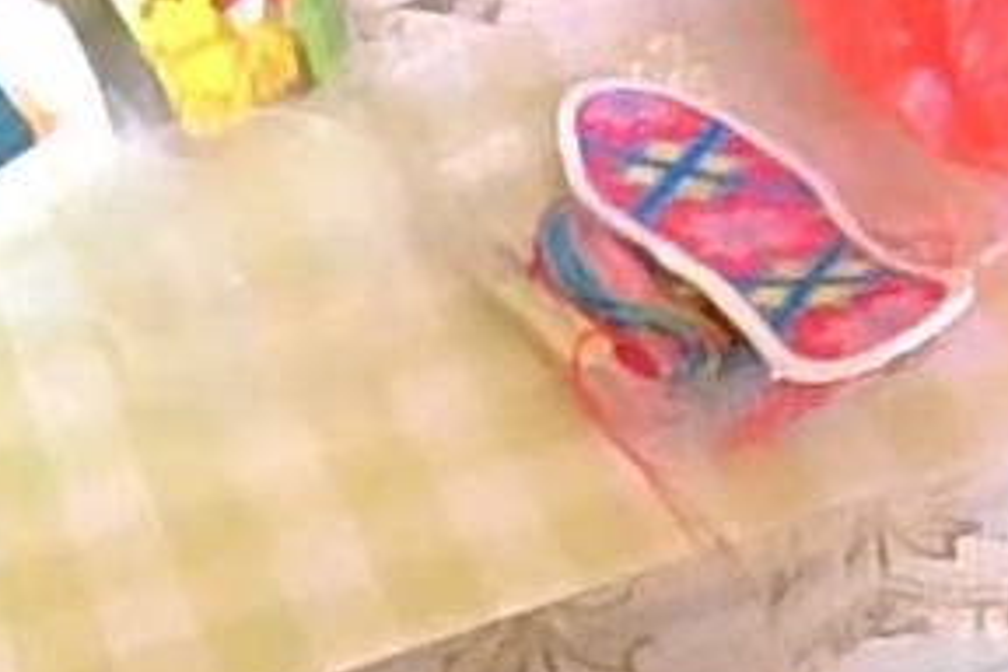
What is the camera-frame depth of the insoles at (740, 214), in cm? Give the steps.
Opposite edges: (561, 101), (917, 352)
Physical size across the line of sight ≈ 15.1 cm
Apparent size = √((917 − 561)² + (352 − 101)²) = 436 px
Focal length ≈ 2260 px
Depth = focal length × physical size / apparent size = 2260 × 15.1 / 436 = 78.3 cm
